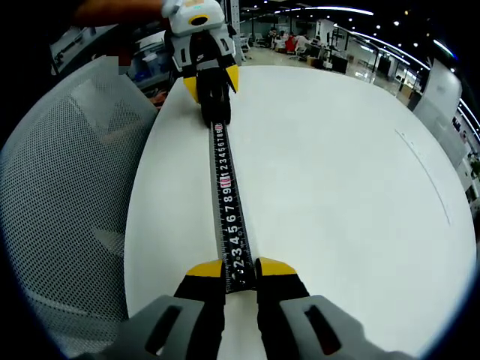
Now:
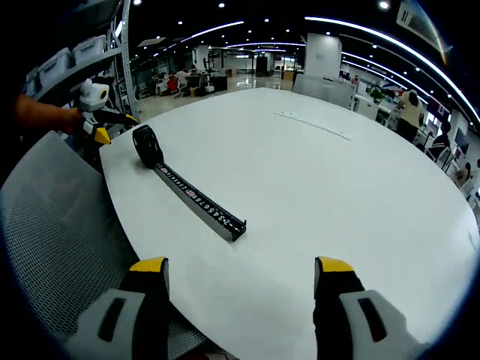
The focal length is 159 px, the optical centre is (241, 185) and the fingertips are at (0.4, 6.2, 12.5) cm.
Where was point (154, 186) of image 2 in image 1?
[199, 149]
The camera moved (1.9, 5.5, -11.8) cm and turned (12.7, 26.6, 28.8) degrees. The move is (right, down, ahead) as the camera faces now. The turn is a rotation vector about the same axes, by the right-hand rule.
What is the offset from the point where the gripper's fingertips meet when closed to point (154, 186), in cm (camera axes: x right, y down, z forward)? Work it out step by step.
In image 1: (199, 149)
Lens distortion: too large to triangulate
Depth by eye: about 26.4 cm
Right of the camera: about -16.3 cm
Down from the camera: about 0.1 cm
From the fingertips = (right, down, depth) - fingertips = (-16.3, 0.1, 26.4) - (0.4, 6.2, 12.5) = (-16.7, -6.1, 13.9) cm
Is that point where the fingertips would close? no
